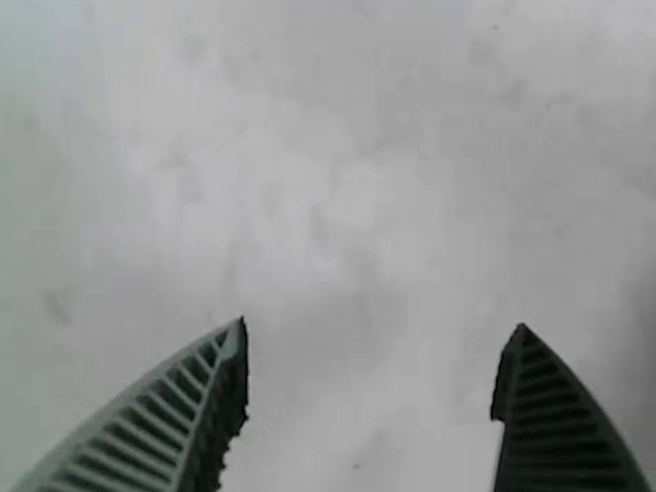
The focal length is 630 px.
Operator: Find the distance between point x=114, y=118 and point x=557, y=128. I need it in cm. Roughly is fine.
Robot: 12 cm
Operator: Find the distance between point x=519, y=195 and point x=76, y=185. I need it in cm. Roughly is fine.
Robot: 12 cm
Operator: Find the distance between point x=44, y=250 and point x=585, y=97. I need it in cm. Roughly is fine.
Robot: 15 cm
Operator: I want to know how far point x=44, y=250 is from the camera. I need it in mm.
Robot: 181 mm
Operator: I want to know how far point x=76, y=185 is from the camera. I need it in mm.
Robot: 183 mm
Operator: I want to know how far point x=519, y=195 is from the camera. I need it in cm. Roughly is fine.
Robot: 16 cm
